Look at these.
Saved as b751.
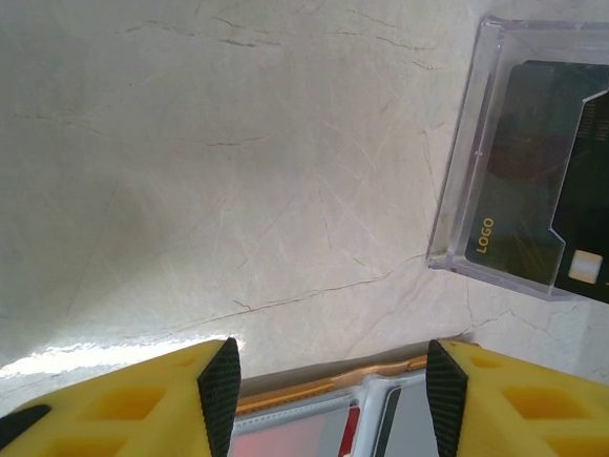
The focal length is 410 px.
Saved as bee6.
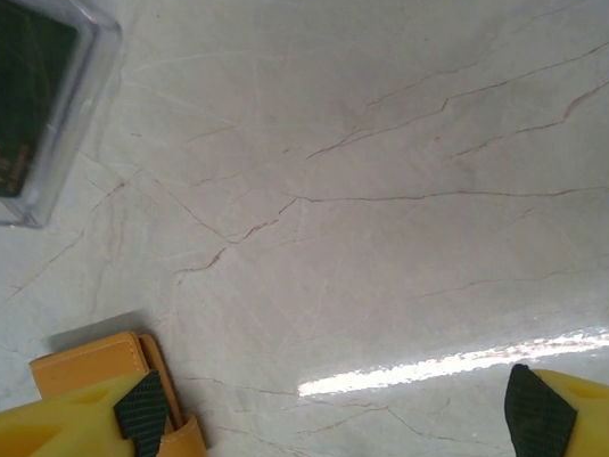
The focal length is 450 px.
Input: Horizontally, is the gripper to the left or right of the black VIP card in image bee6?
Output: right
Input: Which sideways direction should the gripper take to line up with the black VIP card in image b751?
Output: right
